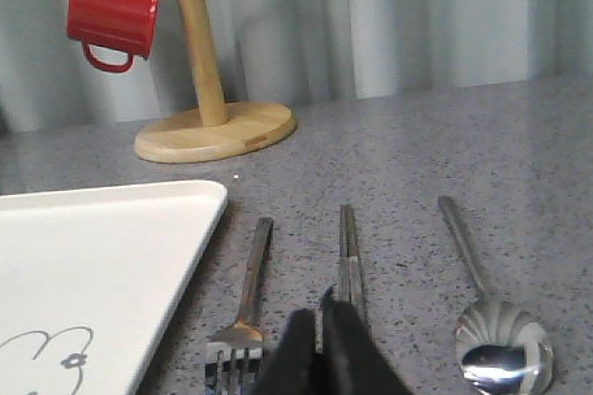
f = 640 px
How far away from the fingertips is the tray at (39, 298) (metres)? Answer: Distance is 0.281m.
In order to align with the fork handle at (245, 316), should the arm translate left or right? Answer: Left, no doubt.
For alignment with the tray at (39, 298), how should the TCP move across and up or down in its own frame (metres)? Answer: To center the tray at (39, 298) on the tool axis, the gripper moves 0.153m to the left and 0.113m down.
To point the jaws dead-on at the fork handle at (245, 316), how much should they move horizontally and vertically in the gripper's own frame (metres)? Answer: Move 0.036m to the left and 0.095m down.
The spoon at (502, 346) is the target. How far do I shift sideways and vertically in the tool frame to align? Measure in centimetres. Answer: Move the gripper 7.1cm to the right and 7.9cm down.
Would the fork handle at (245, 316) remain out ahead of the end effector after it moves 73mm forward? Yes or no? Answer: Yes
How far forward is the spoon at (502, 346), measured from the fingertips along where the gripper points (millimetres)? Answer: 116mm along the approach axis.
